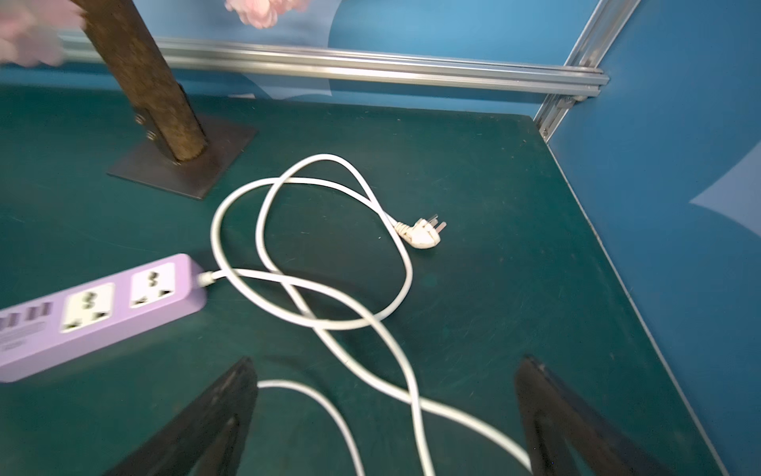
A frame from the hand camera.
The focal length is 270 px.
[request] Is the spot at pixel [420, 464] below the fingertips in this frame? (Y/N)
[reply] Y.
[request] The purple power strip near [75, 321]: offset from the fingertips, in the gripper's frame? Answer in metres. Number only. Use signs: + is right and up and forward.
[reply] (-0.275, -0.090, 0.110)
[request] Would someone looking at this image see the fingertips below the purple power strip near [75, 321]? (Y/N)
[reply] Y.
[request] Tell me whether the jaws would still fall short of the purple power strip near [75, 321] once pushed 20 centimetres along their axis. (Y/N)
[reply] N.
